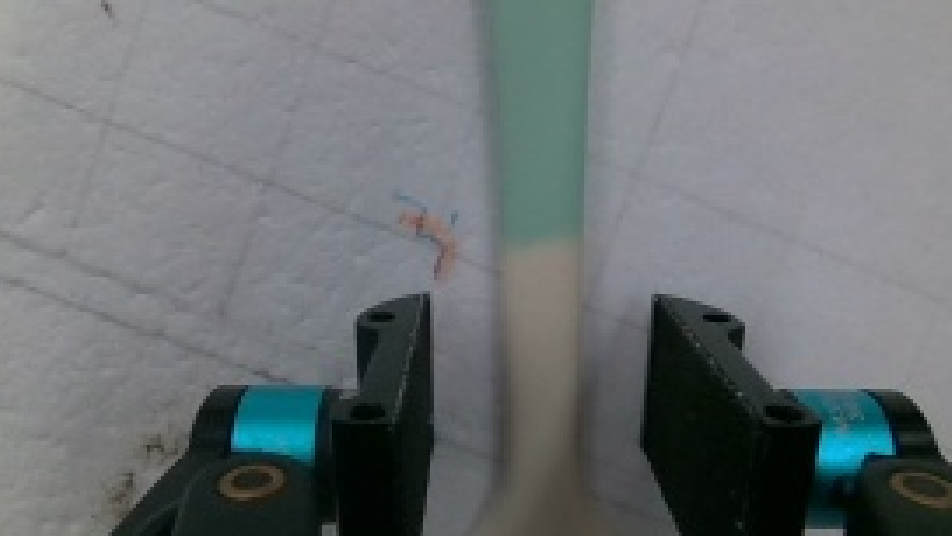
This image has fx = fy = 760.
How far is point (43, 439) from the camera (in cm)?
10.8
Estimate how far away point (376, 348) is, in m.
0.081
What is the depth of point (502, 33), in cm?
10.4
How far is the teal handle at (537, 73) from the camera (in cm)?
10.9
